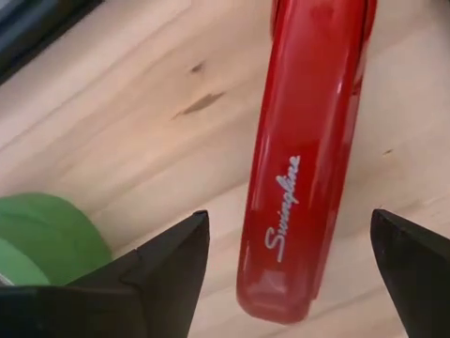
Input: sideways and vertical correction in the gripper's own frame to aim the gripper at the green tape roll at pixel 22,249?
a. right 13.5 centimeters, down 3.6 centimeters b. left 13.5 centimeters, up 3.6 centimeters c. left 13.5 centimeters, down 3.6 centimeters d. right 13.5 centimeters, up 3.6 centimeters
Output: c.
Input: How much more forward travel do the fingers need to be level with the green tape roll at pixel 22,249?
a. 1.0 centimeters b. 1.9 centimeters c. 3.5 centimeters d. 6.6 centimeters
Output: c.
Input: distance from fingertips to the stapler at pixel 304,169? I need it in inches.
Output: 0.8 inches.
